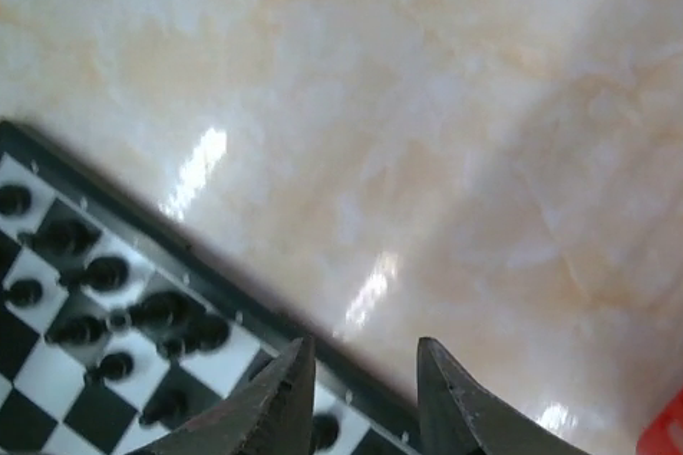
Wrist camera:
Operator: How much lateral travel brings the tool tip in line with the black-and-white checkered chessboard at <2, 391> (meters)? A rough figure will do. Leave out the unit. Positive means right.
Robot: -0.19
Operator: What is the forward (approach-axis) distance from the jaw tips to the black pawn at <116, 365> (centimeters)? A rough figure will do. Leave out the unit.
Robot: 6
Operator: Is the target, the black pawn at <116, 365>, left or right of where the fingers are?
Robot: left
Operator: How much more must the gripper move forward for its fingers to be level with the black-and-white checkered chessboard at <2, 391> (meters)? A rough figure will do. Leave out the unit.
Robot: 0.06
